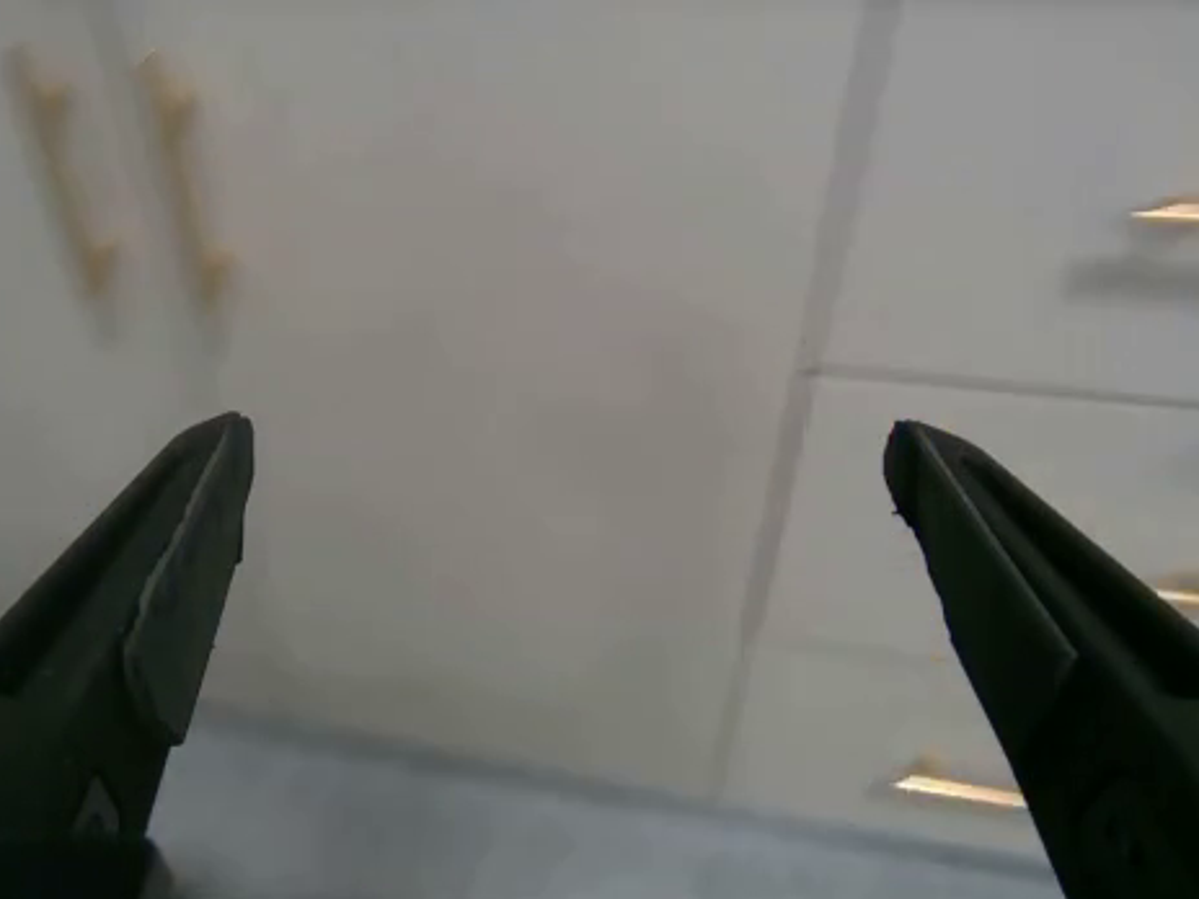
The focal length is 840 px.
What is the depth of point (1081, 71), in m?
0.337
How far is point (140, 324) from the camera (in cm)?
51.3
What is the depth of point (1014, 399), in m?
0.426
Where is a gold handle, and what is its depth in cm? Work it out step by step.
Position in the image: (174, 99)
Edge pixels: (161, 61), (218, 297)
Size in the image = sqrt((218 - 161)**2 + (297 - 61)**2) = 243 px
Real size ~ 12.6 cm
Distance from the camera = focal length * real size / size in the image = 840 * 12.6 / 243 = 43.6 cm
